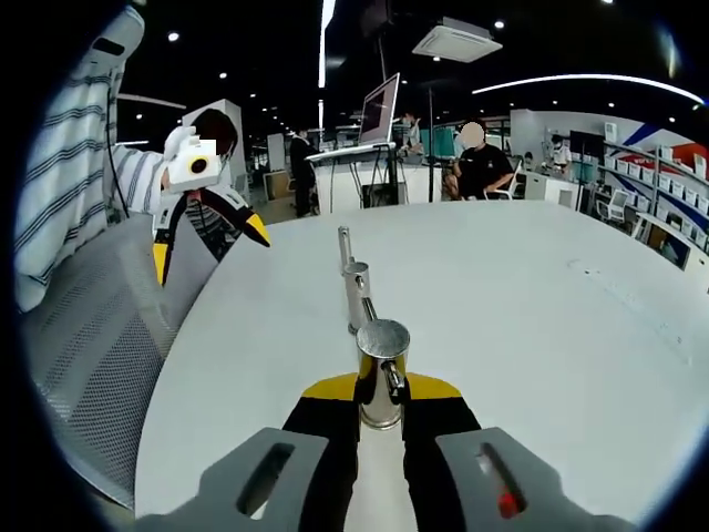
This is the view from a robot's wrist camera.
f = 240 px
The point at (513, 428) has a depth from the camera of 4.2 inches.
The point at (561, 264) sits 11.5 inches from the camera.
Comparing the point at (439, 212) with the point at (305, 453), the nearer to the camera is the point at (305, 453).
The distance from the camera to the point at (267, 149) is 176.4 inches.
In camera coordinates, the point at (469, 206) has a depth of 24.3 inches.
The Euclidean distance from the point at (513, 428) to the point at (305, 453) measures 5.4 inches.
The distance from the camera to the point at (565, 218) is 21.3 inches.
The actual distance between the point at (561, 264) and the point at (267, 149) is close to 223.7 inches.
